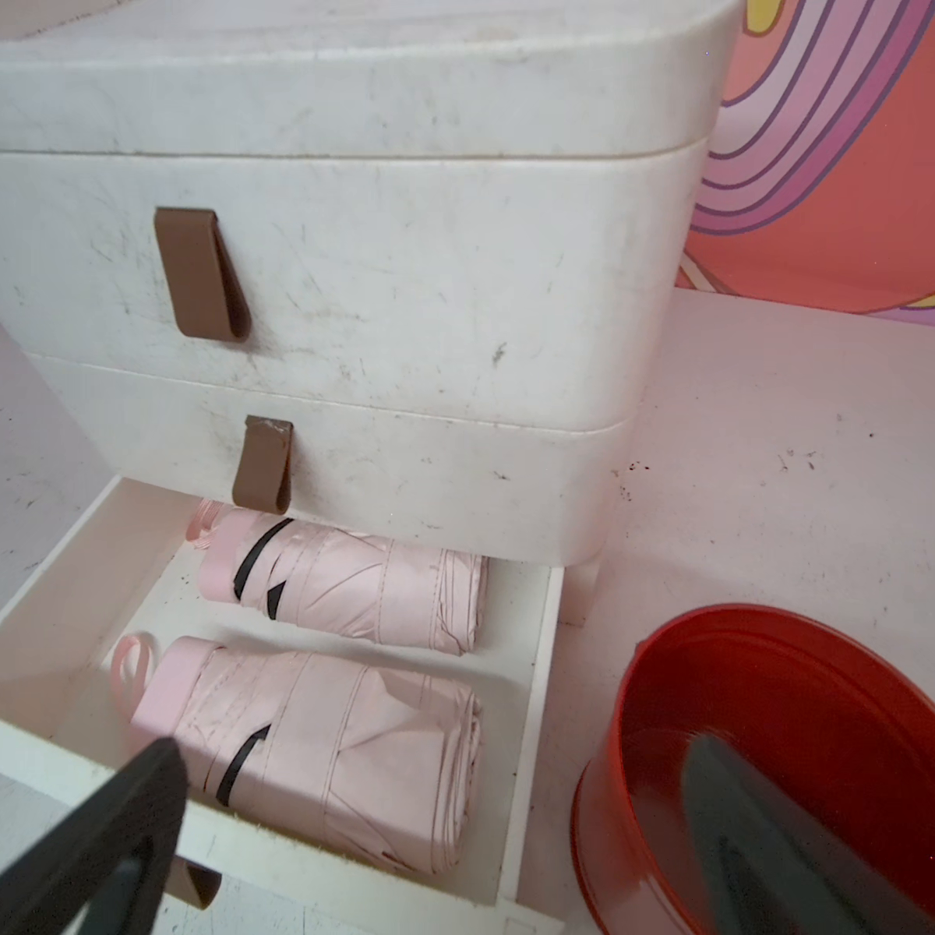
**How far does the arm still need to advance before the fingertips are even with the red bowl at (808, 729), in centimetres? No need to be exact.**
about 7 centimetres

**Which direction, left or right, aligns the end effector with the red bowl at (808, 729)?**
right

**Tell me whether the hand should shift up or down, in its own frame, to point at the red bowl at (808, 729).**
down

